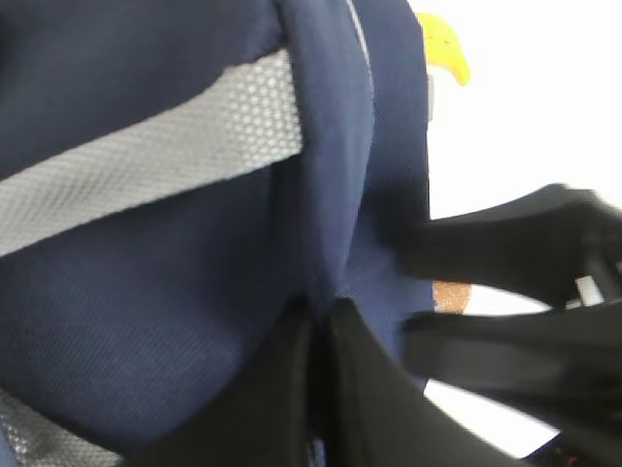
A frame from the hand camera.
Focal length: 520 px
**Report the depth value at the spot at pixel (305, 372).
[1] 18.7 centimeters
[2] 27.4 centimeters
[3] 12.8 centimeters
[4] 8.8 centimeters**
[4]

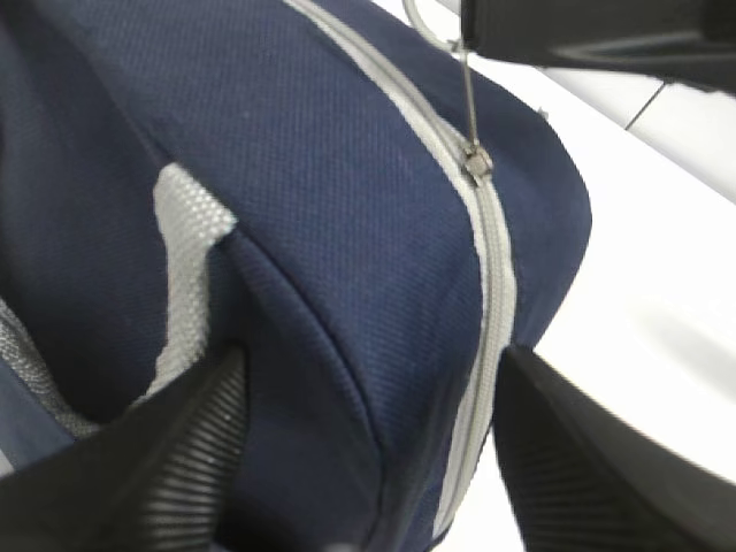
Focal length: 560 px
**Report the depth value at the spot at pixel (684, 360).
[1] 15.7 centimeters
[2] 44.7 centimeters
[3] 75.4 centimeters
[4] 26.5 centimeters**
[2]

